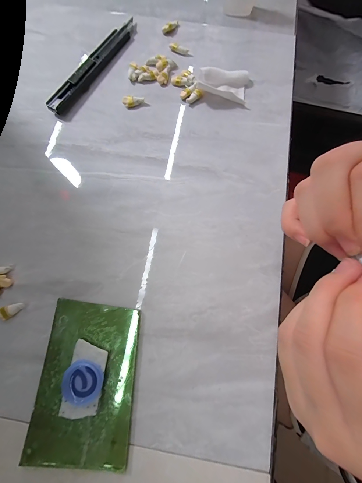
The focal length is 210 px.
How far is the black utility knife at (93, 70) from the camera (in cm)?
21.5
